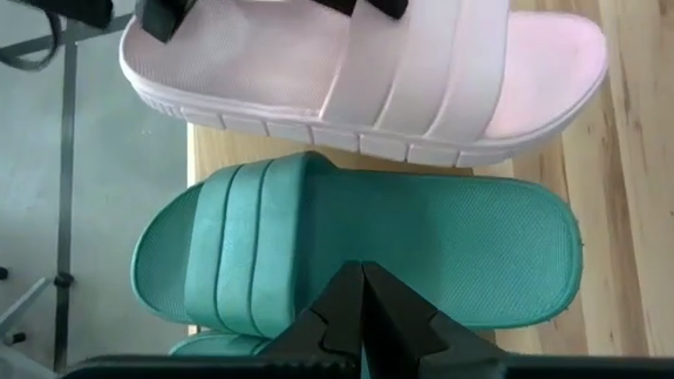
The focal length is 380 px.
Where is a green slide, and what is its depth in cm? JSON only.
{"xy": [244, 246], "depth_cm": 19.5}
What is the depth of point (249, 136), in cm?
27.0
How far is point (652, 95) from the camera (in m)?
0.326
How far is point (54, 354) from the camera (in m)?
1.576
